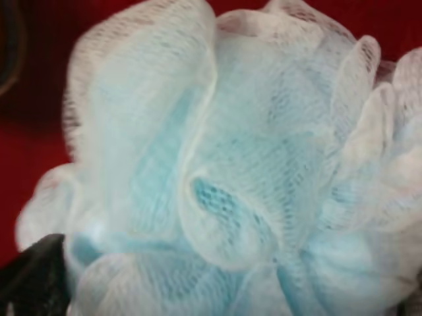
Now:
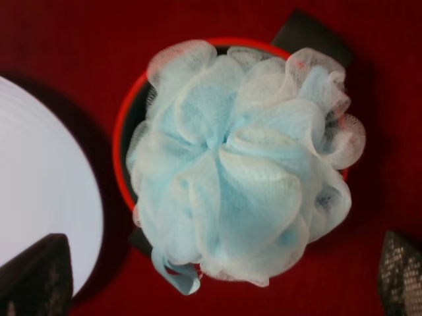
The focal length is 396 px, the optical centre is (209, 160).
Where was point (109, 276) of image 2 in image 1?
out of view
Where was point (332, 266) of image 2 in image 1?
out of view
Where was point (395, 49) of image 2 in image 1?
out of view
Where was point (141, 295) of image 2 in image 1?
out of view
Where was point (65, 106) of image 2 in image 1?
out of view
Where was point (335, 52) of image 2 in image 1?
out of view
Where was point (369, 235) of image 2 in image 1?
out of view
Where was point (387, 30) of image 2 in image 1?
out of view
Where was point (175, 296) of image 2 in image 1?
out of view
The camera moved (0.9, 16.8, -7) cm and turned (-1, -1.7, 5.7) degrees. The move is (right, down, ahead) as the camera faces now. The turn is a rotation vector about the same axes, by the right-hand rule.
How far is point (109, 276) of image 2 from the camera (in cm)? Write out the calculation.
Match in image 1: out of view, so can't triangulate
Depth ≈ 35.7 cm
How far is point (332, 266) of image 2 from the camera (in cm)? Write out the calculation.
Match in image 1: out of view, so can't triangulate
Depth ≈ 32.7 cm
